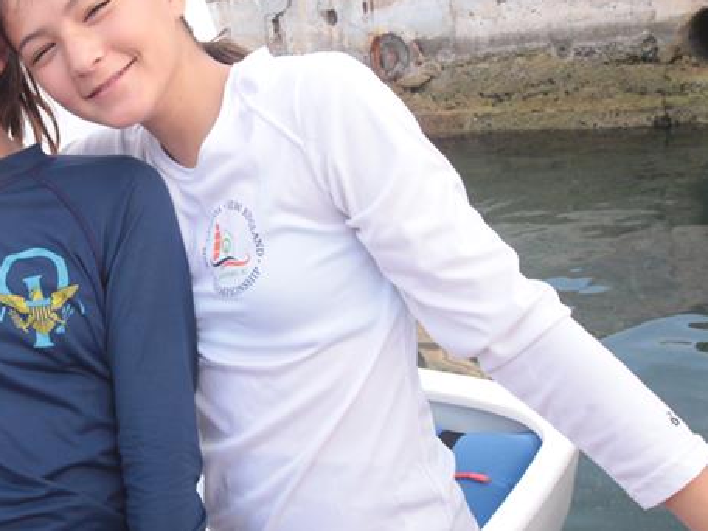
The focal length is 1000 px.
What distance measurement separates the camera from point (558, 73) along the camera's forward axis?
7895 millimetres

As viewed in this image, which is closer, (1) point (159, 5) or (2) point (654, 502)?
(2) point (654, 502)

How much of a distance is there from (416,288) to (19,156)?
427mm

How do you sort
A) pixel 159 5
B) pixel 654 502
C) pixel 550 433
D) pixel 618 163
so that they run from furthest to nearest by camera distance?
pixel 618 163
pixel 550 433
pixel 159 5
pixel 654 502

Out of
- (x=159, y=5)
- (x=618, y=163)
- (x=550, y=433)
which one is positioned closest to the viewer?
(x=159, y=5)

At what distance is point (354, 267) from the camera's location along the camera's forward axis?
93cm

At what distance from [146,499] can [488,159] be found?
695cm

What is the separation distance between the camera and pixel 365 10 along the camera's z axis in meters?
8.98

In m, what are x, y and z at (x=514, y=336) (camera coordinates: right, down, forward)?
(0.14, 0.06, 0.86)

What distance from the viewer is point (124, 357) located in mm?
890

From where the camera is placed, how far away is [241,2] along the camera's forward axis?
395 inches

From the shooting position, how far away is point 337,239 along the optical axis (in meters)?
0.92

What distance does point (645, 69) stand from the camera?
7.46 m

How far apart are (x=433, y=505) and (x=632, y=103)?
7.00 m

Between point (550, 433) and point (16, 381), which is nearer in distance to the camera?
point (16, 381)

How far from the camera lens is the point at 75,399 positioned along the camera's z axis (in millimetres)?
902

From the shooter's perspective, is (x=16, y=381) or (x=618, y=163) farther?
(x=618, y=163)

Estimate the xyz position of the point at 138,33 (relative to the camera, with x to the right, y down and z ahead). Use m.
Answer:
(-0.20, -0.22, 0.95)

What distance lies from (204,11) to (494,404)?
3.59 ft

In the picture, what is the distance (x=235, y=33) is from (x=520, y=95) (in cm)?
334

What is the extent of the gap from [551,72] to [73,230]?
7360mm

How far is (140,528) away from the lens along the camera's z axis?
2.86 ft

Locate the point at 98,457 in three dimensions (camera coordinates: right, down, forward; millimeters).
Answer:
(-236, 177, 899)
